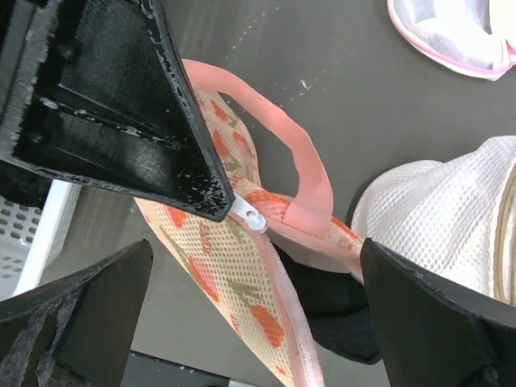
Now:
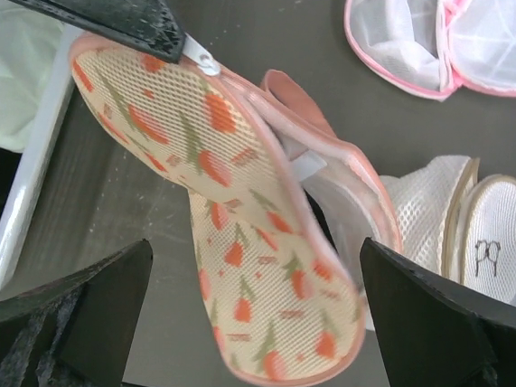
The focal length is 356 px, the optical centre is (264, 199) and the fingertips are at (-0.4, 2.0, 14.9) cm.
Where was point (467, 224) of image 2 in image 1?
out of view
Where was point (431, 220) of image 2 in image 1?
[483, 205]
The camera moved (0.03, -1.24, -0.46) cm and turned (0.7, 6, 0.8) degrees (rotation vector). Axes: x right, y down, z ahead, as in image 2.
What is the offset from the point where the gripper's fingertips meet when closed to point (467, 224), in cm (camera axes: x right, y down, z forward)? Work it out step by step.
Match in image 1: out of view, so can't triangulate
Depth ≈ 32.5 cm
Right of the camera ≈ 18.8 cm
Down from the camera ≈ 2.4 cm
From the fingertips = (right, down, depth) - fingertips = (18.8, 2.4, 32.5) - (-0.4, 2.0, 14.9) = (19.2, 0.4, 17.6) cm
Is that point where the fingertips would close? no
